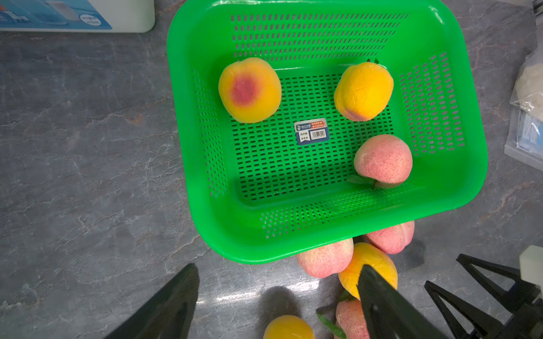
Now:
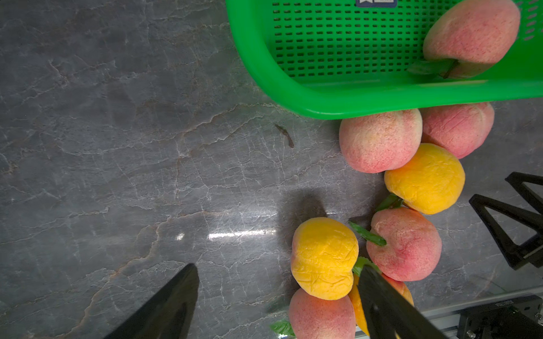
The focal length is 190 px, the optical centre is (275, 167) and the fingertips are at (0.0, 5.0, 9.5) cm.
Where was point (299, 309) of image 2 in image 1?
out of view
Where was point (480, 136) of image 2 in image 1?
[404, 238]
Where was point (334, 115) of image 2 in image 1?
[270, 260]
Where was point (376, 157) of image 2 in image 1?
[317, 269]
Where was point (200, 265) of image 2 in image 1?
out of view
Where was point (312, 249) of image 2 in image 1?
out of view
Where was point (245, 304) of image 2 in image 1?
out of view
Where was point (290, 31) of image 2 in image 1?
[250, 169]
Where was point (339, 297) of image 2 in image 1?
out of view
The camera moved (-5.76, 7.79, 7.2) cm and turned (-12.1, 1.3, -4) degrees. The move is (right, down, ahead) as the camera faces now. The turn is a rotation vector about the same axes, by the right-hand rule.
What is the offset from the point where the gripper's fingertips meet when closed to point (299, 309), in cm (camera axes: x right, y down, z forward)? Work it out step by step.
In image 1: out of view, so can't triangulate
Depth by eye ~ 20.1 cm
Right of the camera ~ 2.6 cm
Down from the camera ~ 14.1 cm
From the fingertips = (right, down, depth) - fingertips = (2.6, 14.1, 20.1) - (0.0, 5.0, 9.5) = (2.6, 9.1, 10.6) cm
Would closing now pinch that exact spot? no
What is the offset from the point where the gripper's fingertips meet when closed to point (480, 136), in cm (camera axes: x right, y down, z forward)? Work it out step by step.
In image 1: (404, 238)
Lens distortion: small
With the camera's turn undone = (404, 238) rotated by (12.1, -1.3, 4) degrees = (387, 202)
Disparity in x = 387 - 480 = -93 px
Pixels from centre = 387 - 275 = 112 px
Depth = (focal length * move right - pixels from centre * move ahead) / disparity = (190 * (-5.76) - 112 * 7.2) / (-93) = (-1094.4 - 806.4) / (-93) = -1900.8 / (-93) = 20.4 cm
Right of the camera ~ 22.2 cm
Down from the camera ~ -3.2 cm
From the fingertips = (right, down, depth) - fingertips = (22.2, -3.2, 20.4) - (0.0, 5.0, 9.5) = (22.2, -8.2, 10.9) cm
Would closing now pinch that exact spot? no
